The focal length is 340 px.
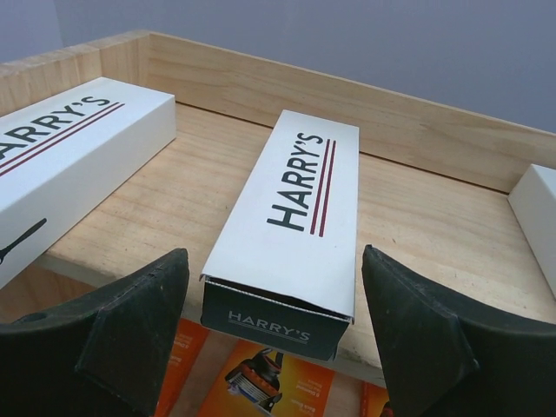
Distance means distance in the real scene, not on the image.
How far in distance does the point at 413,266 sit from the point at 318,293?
0.308 feet

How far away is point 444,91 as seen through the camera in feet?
1.349

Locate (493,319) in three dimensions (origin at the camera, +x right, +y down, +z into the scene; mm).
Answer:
(46, 23, 73)

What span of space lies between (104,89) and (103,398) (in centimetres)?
20.3

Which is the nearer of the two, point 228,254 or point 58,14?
point 228,254

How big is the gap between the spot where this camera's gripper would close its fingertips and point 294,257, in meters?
0.017

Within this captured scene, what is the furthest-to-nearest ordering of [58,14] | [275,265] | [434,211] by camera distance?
[58,14], [434,211], [275,265]

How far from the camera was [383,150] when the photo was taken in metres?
0.279

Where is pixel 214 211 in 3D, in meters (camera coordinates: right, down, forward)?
(-0.037, -0.001, 0.198)

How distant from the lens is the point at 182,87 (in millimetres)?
291

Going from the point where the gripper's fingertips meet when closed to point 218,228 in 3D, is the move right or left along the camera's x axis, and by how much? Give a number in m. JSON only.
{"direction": "left", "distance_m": 0.032}

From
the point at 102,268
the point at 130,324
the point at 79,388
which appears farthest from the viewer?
the point at 102,268

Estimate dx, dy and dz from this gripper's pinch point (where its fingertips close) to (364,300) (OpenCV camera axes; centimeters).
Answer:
(4.3, 2.4, 1.6)

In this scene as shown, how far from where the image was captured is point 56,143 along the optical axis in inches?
6.52

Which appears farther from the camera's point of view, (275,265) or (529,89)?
(529,89)

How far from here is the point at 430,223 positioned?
0.226 meters

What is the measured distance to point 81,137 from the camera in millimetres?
174

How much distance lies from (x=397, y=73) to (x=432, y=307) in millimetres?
404

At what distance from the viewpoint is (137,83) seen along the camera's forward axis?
0.282m

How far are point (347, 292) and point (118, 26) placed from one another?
1.854 ft

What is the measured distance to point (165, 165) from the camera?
0.225 m

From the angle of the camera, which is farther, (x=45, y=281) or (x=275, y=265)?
(x=45, y=281)

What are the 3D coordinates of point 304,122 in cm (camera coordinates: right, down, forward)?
(1.8, -6.4, 24.2)

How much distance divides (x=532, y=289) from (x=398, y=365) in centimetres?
14.1

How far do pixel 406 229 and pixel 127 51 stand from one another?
0.241 meters

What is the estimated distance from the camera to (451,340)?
0.238ft

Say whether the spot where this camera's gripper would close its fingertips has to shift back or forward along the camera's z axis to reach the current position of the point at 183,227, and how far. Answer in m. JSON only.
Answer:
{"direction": "forward", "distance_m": 0.035}
